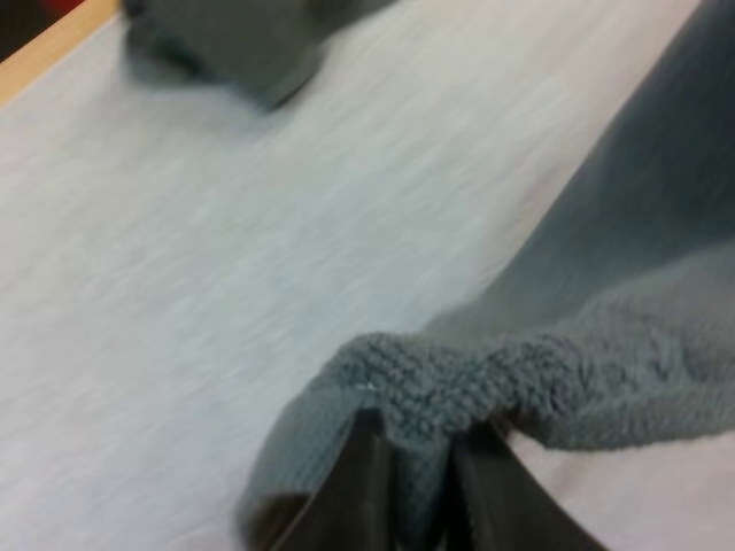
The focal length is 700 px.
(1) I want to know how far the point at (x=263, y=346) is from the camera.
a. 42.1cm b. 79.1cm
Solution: a
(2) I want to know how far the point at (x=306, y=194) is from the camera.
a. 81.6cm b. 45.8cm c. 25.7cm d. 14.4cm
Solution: b
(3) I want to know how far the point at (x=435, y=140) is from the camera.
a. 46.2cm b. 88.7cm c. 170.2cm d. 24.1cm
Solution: a
